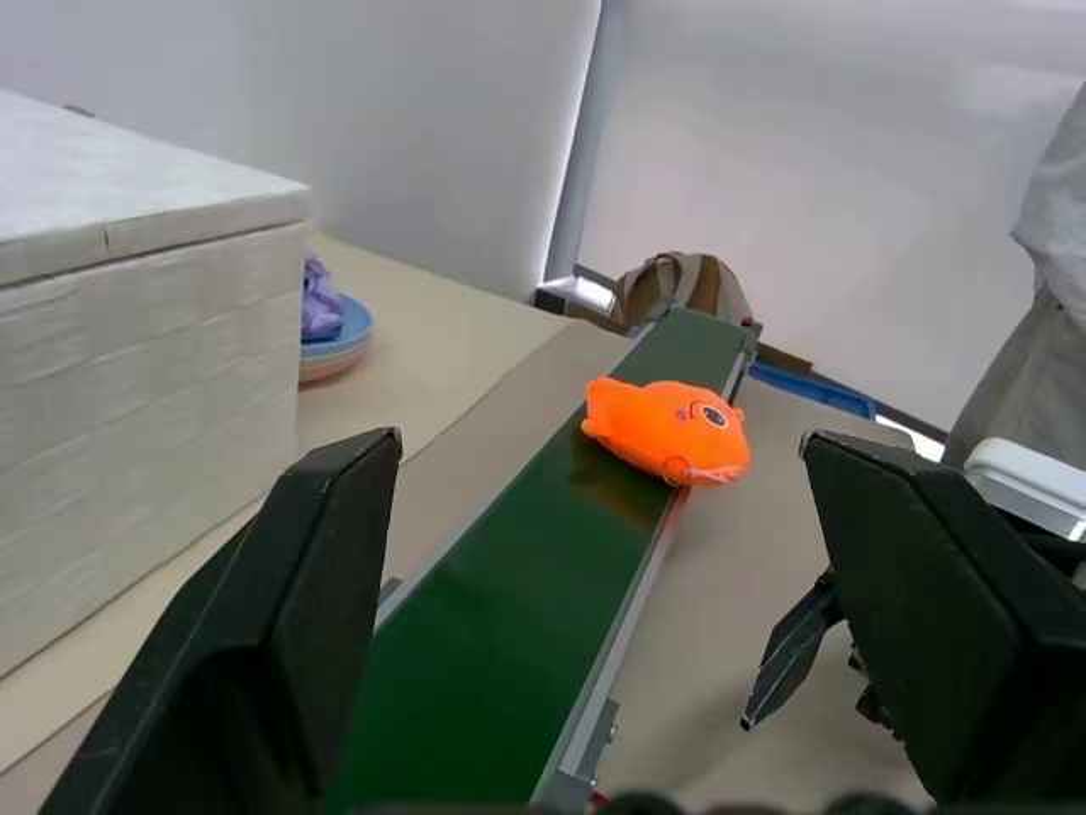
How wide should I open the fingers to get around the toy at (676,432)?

5.5 cm.

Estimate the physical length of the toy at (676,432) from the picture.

9.1 cm.

